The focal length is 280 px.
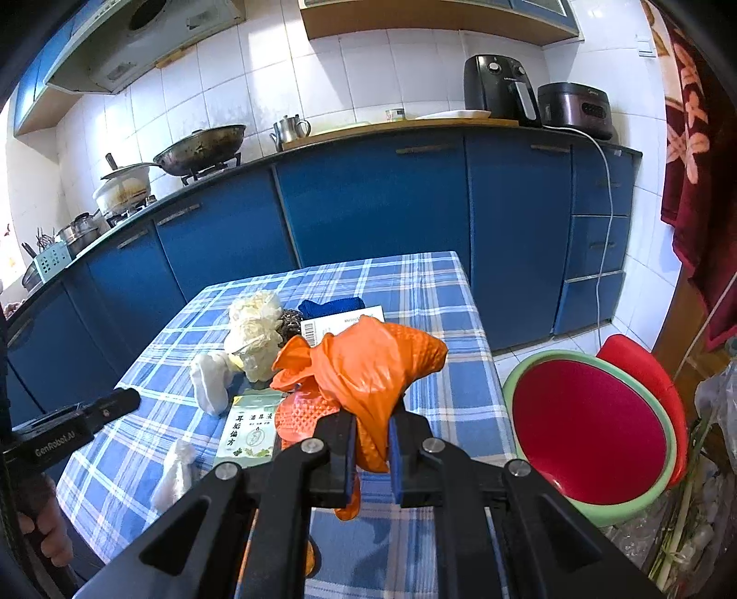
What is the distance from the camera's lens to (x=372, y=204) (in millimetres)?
647

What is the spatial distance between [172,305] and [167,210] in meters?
0.30

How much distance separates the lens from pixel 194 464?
20.8 cm

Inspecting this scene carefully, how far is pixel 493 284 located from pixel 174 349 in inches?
32.90

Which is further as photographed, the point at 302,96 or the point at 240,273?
the point at 302,96

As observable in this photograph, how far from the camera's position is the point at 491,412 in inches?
8.41

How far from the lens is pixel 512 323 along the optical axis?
906 millimetres

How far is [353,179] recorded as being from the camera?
1.997ft

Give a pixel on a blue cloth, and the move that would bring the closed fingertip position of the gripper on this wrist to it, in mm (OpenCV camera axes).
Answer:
[331,307], offset (-45, -51, 196)

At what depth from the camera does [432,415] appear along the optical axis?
0.735ft

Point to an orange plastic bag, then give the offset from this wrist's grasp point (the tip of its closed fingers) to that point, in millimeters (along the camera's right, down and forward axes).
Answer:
(368, 364), offset (-1, -20, -25)

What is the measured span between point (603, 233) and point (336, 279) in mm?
973

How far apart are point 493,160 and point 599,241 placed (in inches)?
21.88

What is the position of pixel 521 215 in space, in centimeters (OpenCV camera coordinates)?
(43.9, -29.9, 69.0)

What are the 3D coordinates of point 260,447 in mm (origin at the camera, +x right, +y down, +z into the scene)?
(-85, 99, 193)

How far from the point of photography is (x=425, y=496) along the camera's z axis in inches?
2.45

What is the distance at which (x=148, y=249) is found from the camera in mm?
618

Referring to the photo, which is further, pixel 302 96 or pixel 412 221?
pixel 302 96

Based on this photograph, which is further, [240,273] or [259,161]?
[240,273]
